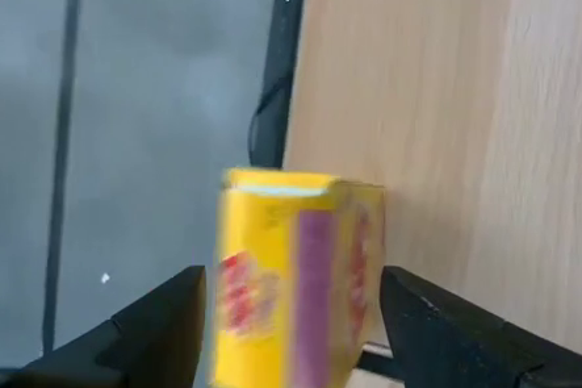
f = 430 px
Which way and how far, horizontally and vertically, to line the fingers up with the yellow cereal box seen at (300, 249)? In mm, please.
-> 1 mm to the right, then 4 mm up
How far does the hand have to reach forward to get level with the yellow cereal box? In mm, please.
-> 15 mm
